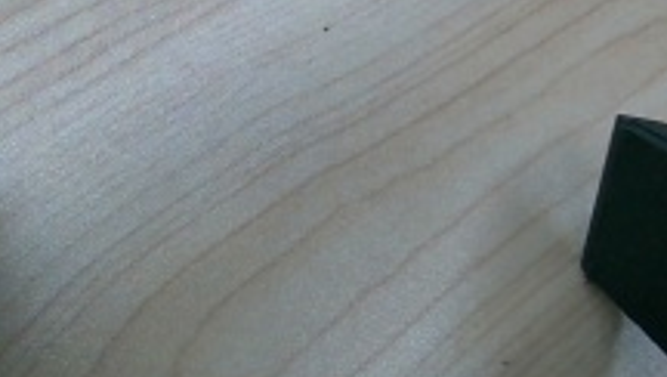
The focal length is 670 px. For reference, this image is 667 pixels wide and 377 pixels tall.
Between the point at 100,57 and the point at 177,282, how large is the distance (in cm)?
3.6

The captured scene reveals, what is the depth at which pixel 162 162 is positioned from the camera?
3.67 inches

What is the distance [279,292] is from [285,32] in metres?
0.04

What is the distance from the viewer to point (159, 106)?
0.10m

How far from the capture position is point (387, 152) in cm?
10.0

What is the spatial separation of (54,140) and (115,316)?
0.03m

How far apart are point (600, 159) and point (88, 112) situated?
7.5cm

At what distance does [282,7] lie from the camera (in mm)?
105

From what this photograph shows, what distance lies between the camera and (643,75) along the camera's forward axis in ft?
0.37

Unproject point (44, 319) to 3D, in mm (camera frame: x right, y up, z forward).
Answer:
(-38, -17, 84)

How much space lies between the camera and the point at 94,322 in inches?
3.34

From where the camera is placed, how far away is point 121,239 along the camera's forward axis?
8.9 cm

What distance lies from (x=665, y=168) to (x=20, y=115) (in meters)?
0.08

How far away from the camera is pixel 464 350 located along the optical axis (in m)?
0.09

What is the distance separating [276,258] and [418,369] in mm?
23

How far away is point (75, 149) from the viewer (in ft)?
0.30

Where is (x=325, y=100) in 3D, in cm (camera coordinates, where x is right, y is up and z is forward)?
(-0.1, 1.3, 10.1)

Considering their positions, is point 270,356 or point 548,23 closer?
point 270,356

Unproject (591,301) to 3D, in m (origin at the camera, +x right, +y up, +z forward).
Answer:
(0.033, -0.015, 0.098)
